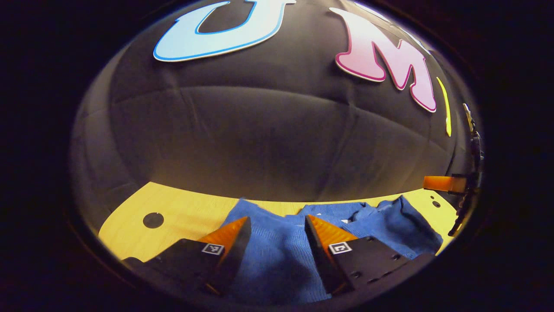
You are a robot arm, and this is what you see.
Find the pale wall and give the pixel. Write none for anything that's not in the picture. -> none
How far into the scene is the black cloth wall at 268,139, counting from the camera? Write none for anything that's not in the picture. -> 21.2 cm
